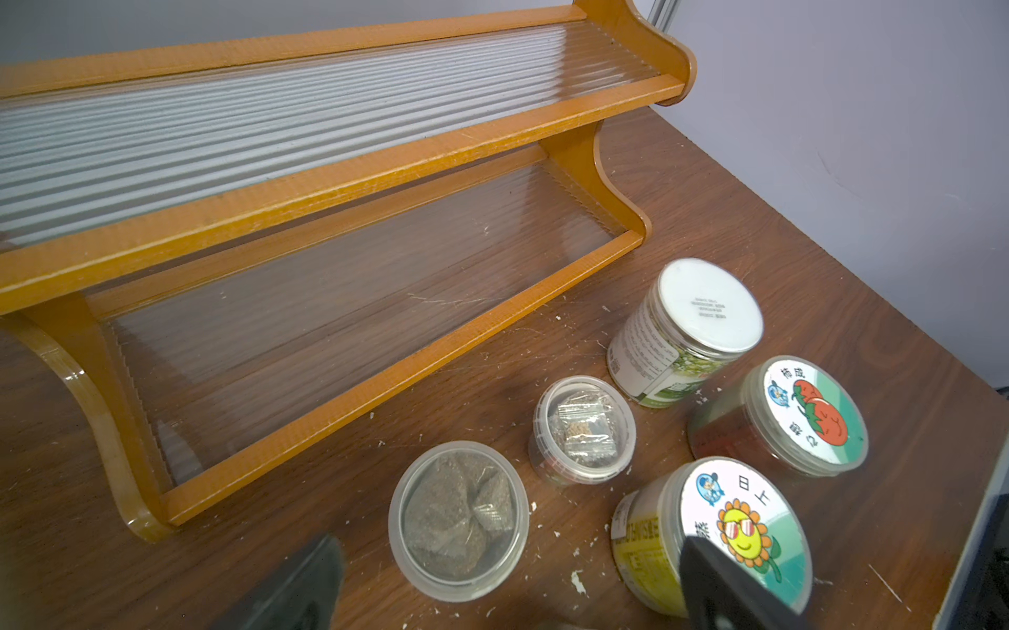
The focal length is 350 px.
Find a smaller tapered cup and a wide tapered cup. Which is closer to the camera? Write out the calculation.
Smaller tapered cup: at (580, 431), depth ≈ 24.1 cm
Wide tapered cup: at (460, 518), depth ≈ 20.1 cm
Comparison: 20.1 < 24.1
Closer: wide tapered cup
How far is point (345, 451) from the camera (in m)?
0.26
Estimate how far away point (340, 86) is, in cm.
22.1
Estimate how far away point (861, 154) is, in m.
0.49
